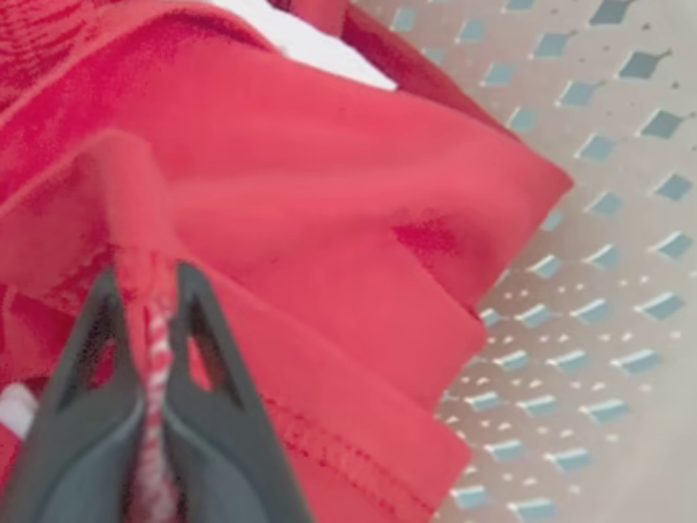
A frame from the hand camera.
<question>More than 30 centimetres between the camera and the point at (254, 196)?</question>
<answer>No</answer>
<question>Would you say the point at (692, 241) sits under 30 centimetres away from the camera?</question>
<answer>Yes</answer>
<question>Is the point at (477, 25) out past 40 centimetres from the camera?</question>
<answer>No</answer>
<question>Distance of the point at (477, 25) relative to the point at (254, 196)?</question>
<answer>8.4 centimetres</answer>
<question>Quick one: depth of the point at (646, 151)?</question>
<answer>18.1 centimetres</answer>
<question>Could you tell me how far apart the point at (646, 151) and the point at (692, 241) really are?</question>
<answer>2.1 centimetres</answer>
